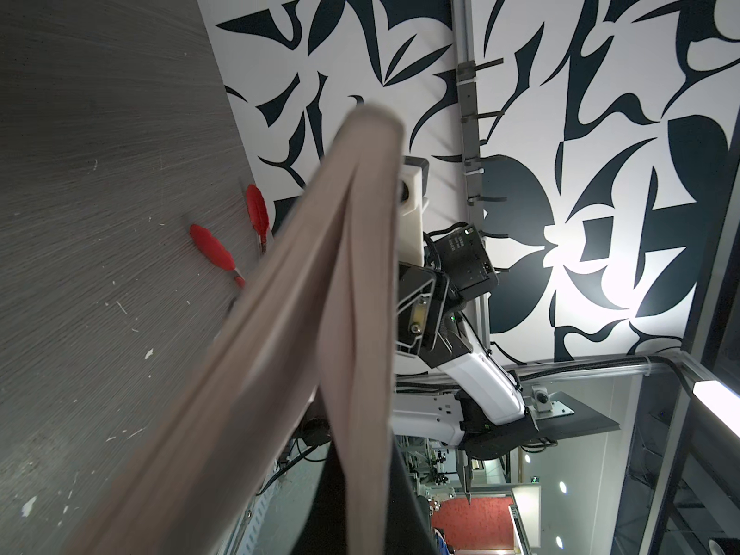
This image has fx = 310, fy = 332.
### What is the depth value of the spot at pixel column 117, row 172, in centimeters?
32.0

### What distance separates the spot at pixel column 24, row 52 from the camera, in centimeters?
24.4

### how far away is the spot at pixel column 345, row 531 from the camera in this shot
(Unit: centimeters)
6.1

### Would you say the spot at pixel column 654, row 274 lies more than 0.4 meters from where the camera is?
yes

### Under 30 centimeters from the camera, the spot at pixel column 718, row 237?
no

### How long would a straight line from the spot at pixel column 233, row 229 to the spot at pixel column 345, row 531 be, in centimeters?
55.5

